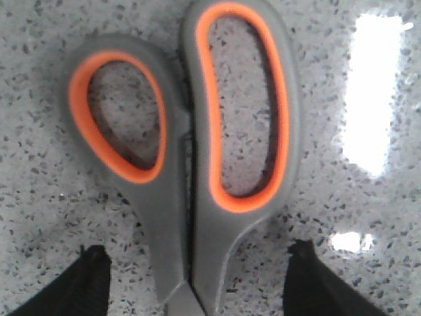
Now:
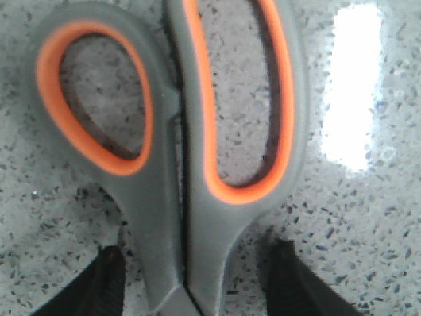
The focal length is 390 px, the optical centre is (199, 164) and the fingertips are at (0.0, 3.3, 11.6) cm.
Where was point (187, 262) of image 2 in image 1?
[192, 261]
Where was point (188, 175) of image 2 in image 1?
[195, 185]
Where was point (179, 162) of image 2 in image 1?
[188, 173]
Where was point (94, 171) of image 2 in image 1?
[113, 177]
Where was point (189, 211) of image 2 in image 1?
[195, 217]
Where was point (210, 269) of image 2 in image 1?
[212, 269]
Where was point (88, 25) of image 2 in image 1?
[114, 53]
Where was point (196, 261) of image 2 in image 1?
[199, 261]
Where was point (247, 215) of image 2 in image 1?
[246, 223]
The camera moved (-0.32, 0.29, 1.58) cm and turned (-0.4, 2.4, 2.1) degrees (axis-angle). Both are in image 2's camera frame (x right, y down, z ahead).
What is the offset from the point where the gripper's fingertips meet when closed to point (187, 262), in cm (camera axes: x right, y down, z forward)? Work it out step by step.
In image 1: (192, 261)
Lens distortion: small
Without the rotation = (192, 261) rotated by (0.4, -2.4, -2.1) degrees = (179, 259)
Parallax in x = 179 - 187 = -8 px, too small to triangulate
Depth ≈ 11.8 cm
Right of the camera = (x - centre x) · depth / focal length = (187 - 199) · 11.8 / 390 = -0.4 cm
Down from the camera = (y - centre y) · depth / focal length = (262 - 164) · 11.8 / 390 = 3.0 cm
Offset = (right, down, depth) - fingertips = (-0.4, 3.0, 11.8) - (0.0, 3.3, 11.6) = (-0.4, -0.3, 0.2) cm
Between the fingers? yes
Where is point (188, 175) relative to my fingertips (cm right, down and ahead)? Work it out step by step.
In image 1: (195, 185)
Lens distortion: small
Without the rotation = (195, 185) rotated by (0.4, -2.4, -2.1) degrees = (179, 183)
Parallax in x = 179 - 188 = -9 px, too small to triangulate
Depth ≈ 11.3 cm
Right of the camera = (x - centre x) · depth / focal length = (188 - 199) · 11.3 / 390 = -0.3 cm
Down from the camera = (y - centre y) · depth / focal length = (175 - 164) · 11.3 / 390 = 0.3 cm
Offset = (right, down, depth) - fingertips = (-0.3, 0.3, 11.3) - (0.0, 3.3, 11.6) = (-0.3, -3.0, -0.3) cm
Between the fingers? no
